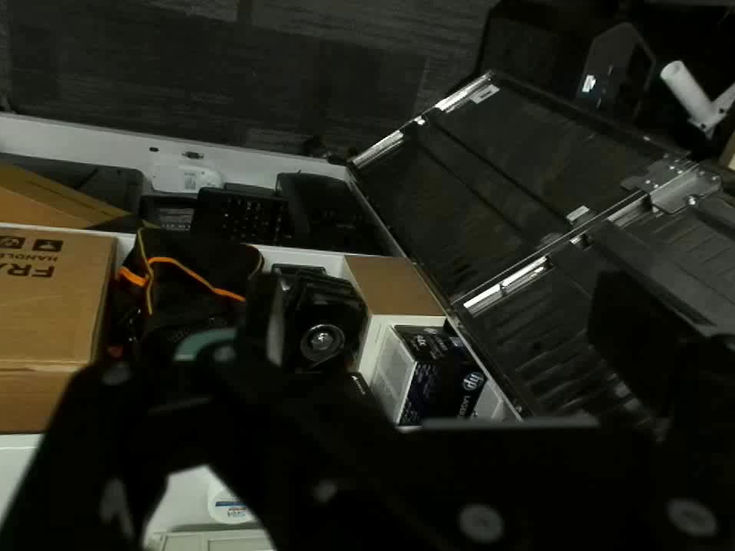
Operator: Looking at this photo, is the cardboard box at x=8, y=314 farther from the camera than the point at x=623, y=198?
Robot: no
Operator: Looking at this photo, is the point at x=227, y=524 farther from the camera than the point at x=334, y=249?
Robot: no
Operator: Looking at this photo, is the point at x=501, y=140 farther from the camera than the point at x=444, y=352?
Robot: yes
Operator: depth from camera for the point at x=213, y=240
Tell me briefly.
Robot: Depth: 86.8 centimetres.
